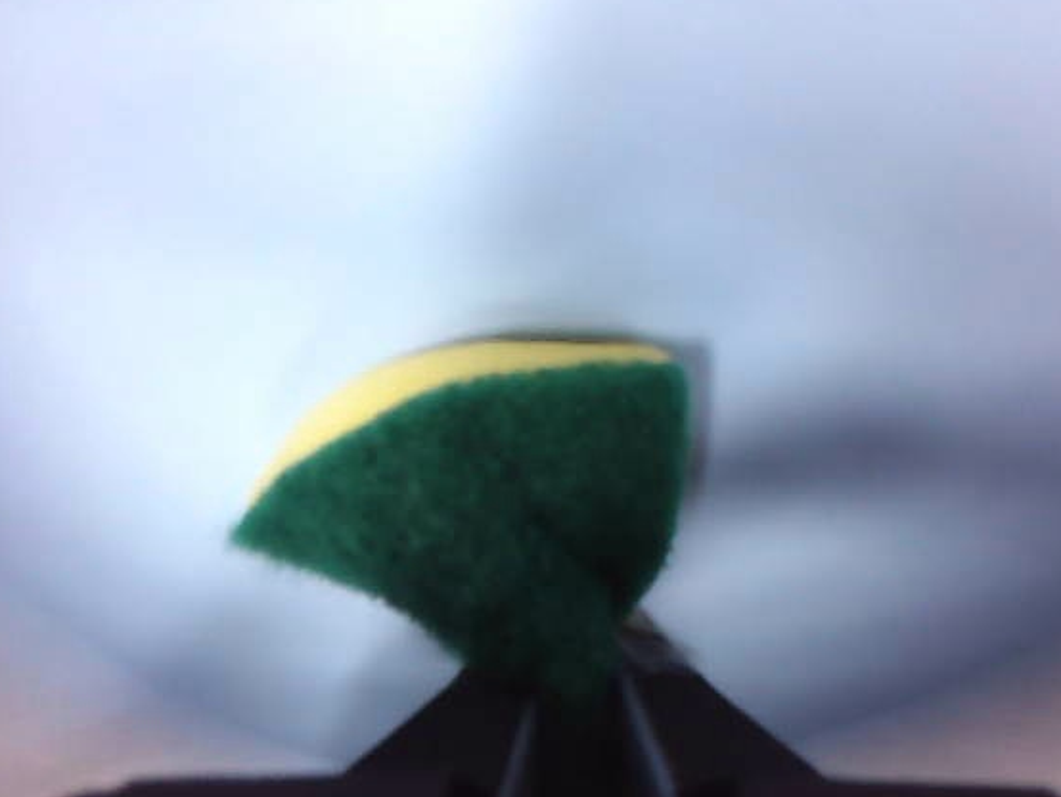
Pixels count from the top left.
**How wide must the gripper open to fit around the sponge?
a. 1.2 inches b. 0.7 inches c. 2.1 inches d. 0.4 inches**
c. 2.1 inches

